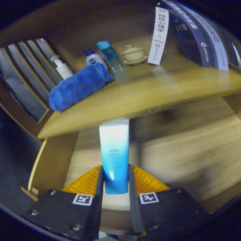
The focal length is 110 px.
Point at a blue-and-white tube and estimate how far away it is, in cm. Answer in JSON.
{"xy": [114, 150], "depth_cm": 13.1}
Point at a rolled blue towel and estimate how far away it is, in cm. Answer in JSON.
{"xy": [78, 86], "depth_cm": 22.6}
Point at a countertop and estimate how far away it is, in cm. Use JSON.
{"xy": [153, 97], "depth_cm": 15.8}
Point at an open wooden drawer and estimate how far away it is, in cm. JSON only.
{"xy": [200, 160], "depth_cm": 16.3}
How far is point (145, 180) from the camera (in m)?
0.097
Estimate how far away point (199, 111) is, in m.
0.233
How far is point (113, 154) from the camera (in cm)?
13.0
